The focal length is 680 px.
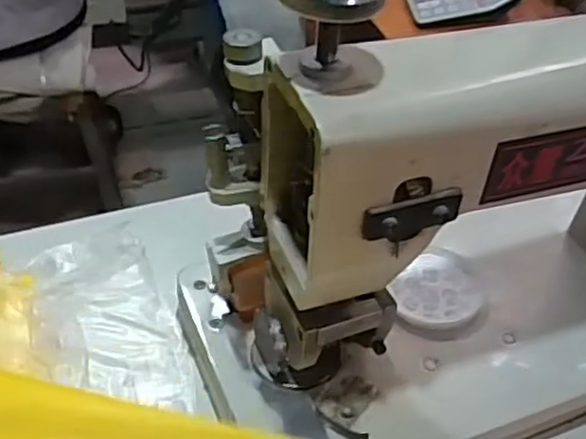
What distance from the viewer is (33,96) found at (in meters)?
1.337

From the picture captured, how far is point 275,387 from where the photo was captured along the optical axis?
50.3 centimetres

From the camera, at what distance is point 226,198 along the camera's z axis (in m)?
0.483

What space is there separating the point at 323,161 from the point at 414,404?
237mm

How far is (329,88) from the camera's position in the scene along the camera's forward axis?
14.03 inches

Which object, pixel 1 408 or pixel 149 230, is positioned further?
pixel 149 230

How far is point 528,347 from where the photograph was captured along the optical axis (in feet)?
1.763

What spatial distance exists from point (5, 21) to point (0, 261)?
2.730 ft

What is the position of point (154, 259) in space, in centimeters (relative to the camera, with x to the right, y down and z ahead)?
(-13.1, 4.2, 66.8)

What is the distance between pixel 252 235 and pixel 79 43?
1.002m

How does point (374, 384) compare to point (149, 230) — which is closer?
point (374, 384)

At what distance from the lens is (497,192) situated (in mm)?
404

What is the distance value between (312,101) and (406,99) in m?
0.049

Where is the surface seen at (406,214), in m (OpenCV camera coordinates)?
(0.065, -0.002, 0.380)

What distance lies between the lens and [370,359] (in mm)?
518

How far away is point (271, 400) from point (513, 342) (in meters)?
0.208

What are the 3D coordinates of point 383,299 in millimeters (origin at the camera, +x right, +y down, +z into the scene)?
(65, 57, 472)

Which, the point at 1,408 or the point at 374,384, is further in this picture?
the point at 374,384

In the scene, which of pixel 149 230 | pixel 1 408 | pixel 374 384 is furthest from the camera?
pixel 149 230

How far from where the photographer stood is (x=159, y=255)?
67.0 centimetres

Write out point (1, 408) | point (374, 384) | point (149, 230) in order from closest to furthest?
point (1, 408), point (374, 384), point (149, 230)

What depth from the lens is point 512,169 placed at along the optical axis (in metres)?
0.397

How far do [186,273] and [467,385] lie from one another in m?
0.254
